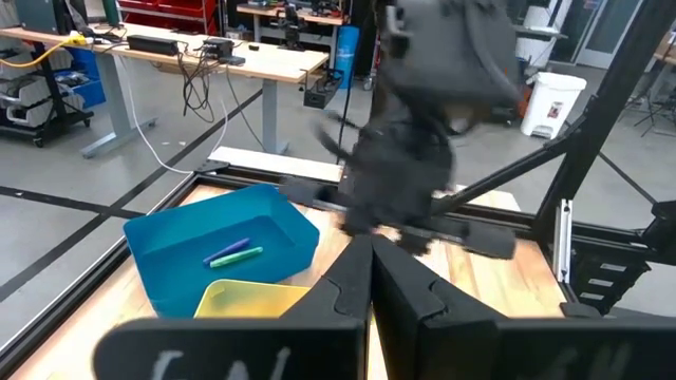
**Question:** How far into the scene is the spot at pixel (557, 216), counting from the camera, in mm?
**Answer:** The camera is 650 mm from the spot at pixel (557, 216).

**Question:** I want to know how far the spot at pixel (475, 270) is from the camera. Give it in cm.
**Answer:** 61.0 cm or so.

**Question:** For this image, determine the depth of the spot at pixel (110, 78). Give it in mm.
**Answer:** Roughly 2495 mm.

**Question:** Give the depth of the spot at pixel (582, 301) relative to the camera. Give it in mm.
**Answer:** 718 mm.

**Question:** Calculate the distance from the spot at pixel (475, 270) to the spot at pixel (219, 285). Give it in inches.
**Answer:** 17.1 in

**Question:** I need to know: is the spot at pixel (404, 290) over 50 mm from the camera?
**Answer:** yes

